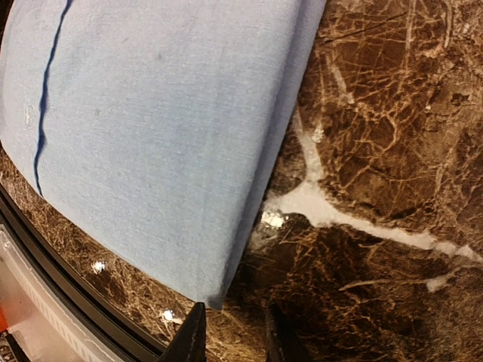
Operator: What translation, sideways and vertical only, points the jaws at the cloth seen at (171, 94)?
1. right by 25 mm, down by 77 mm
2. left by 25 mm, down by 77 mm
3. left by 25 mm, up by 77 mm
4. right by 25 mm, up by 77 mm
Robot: 3
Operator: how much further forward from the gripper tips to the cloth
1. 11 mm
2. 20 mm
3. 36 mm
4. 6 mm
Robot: 3
